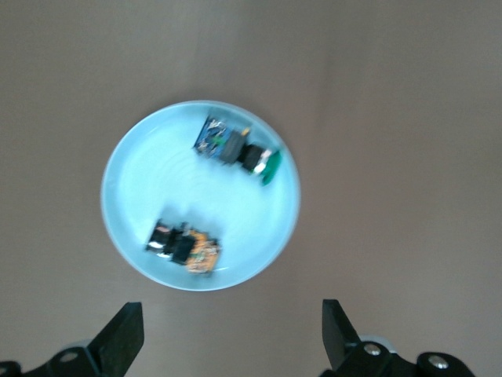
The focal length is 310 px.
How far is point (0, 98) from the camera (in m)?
0.268
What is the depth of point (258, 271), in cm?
31.2
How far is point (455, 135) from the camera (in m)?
0.335
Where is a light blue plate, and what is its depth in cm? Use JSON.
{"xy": [155, 178], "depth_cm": 29.8}
